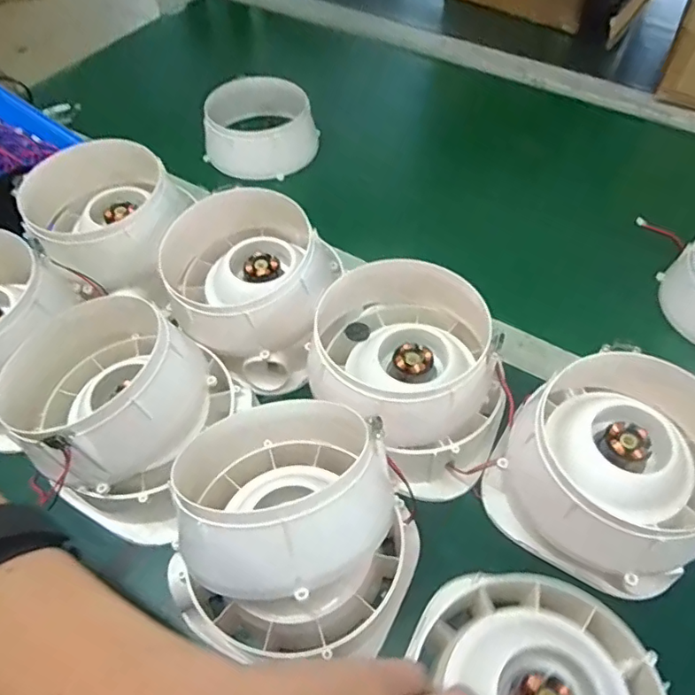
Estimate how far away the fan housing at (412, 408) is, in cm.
39.5
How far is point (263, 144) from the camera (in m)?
0.605
